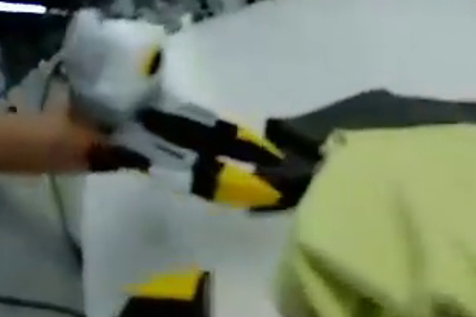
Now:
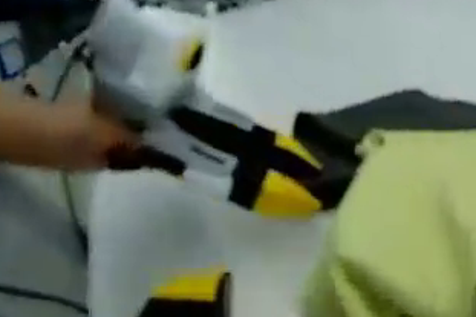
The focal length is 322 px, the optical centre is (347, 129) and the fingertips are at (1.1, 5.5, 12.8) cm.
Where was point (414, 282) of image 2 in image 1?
[375, 269]
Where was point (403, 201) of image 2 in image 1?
[359, 194]
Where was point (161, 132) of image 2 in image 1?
[129, 133]
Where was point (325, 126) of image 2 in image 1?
[291, 129]
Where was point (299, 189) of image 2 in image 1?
[262, 184]
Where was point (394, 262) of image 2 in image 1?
[355, 251]
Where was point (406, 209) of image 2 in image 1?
[362, 201]
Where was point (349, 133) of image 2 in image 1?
[313, 135]
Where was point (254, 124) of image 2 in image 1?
[218, 120]
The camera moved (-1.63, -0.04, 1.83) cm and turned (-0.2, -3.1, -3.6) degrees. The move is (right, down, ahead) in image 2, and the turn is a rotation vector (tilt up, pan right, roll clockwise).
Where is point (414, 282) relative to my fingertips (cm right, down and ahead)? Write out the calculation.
In image 1: (375, 269)
Lens distortion: too large to triangulate
Depth ≈ 14.0 cm
Right of the camera ≈ 3.2 cm
Down from the camera ≈ 7.3 cm
Offset = (right, down, depth) - fingertips = (3.2, 7.3, 14.0) - (1.1, 5.5, 12.8) = (2.1, 1.8, 1.2) cm
Would closing now pinch that exact spot? maybe
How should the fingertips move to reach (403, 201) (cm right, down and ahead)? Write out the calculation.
In image 1: (359, 194)
Lens distortion: small
Without the rotation = (359, 194) rotated by (0.2, 3.1, 3.6) degrees = (372, 194)
Disparity in x = 372 - 403 = -31 px
Pixels from centre = 372 - 347 = 25 px
Depth = (focal length × move right - pixels from centre × move ahead) / disparity = (322 × (-1.63) - 25 × 1.83) / (-31) = (-524.86 - 45.75) / (-31) = -570.61 / (-31) = 18.4 cm
Right of the camera = (x - centre x) × depth / focal length = (403 - 347) × 18.4 / 322 = 3.2 cm
Down from the camera = (y - centre y) × depth / focal length = (201 - 129) × 18.4 / 322 = 4.1 cm
Offset = (right, down, depth) - fingertips = (3.2, 4.1, 18.4) - (1.1, 5.5, 12.8) = (2.1, -1.4, 5.6) cm
Would closing now pinch that exact spot? no
